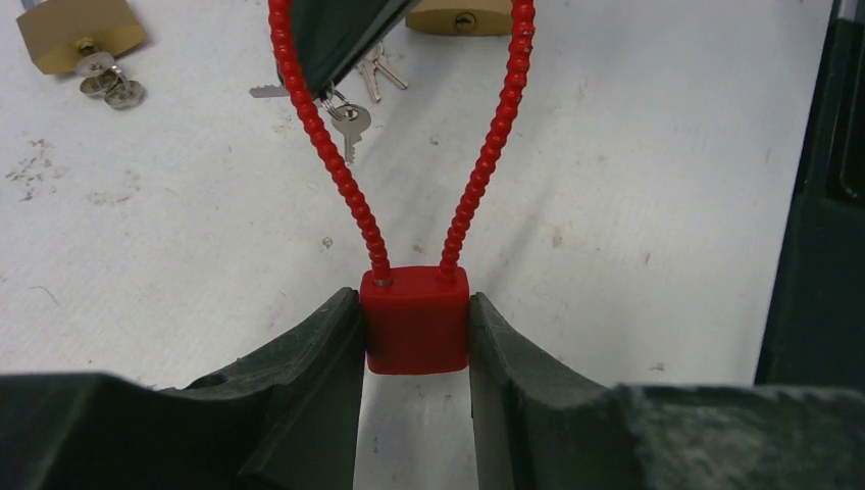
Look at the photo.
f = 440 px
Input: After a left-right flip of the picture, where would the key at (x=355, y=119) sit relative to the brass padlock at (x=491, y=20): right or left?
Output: right
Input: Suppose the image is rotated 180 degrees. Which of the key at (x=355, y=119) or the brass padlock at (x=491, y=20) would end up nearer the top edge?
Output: the key
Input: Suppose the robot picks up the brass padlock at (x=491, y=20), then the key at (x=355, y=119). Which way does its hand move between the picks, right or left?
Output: left
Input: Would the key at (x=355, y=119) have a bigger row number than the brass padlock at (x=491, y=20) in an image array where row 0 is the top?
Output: yes
